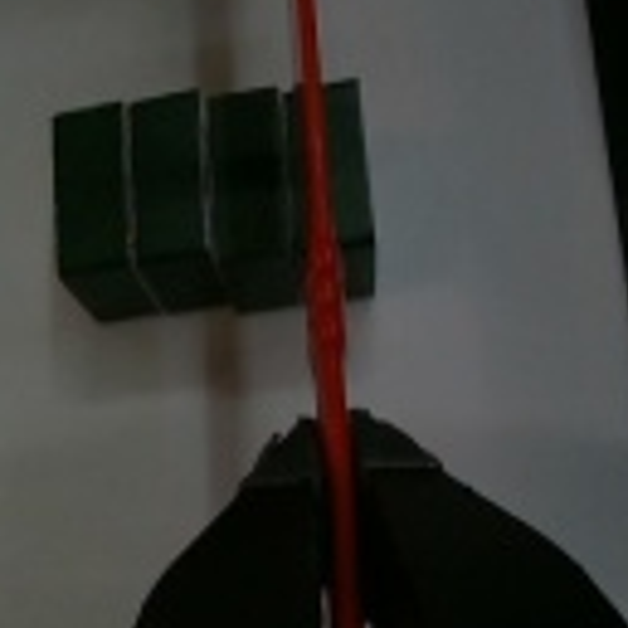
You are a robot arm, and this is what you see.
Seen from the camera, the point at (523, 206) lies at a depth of 24.1 centimeters.
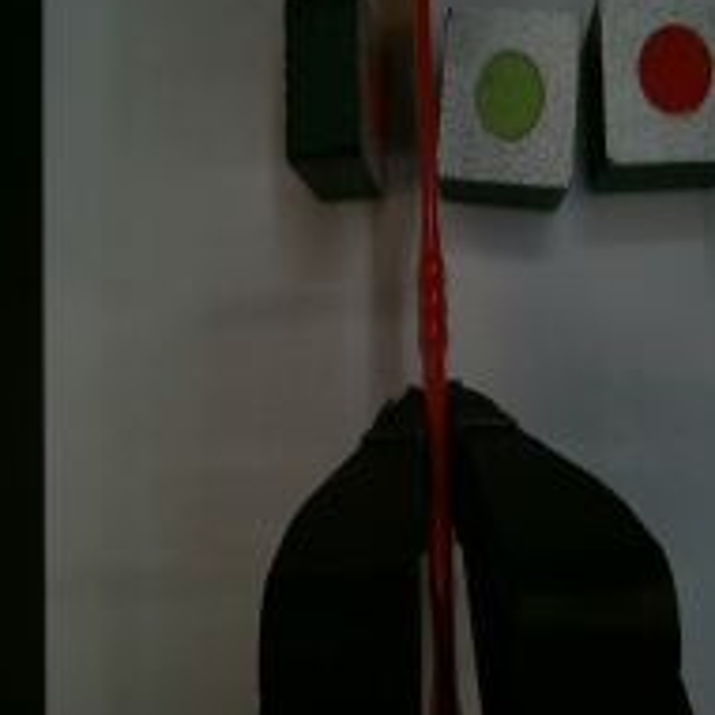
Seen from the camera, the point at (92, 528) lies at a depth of 20.0 centimeters.
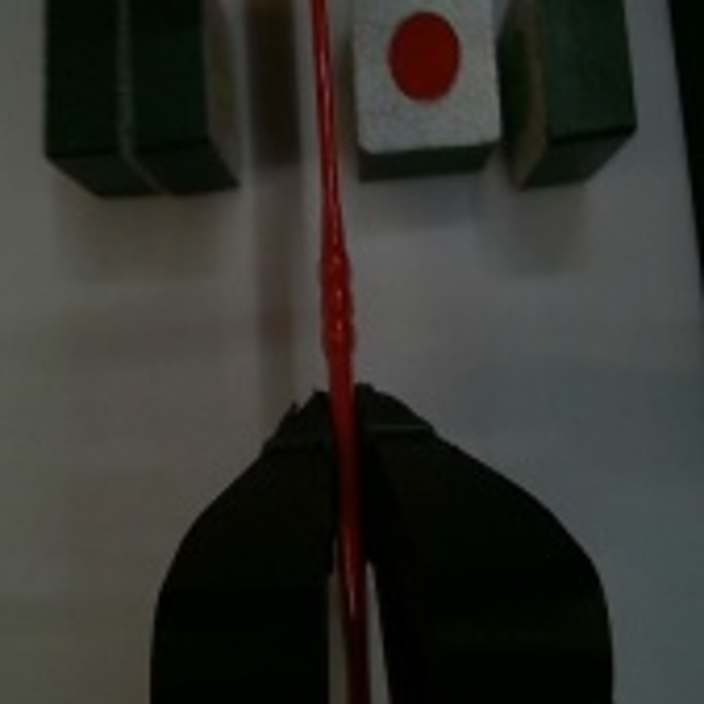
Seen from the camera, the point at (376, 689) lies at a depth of 18.0 centimeters.
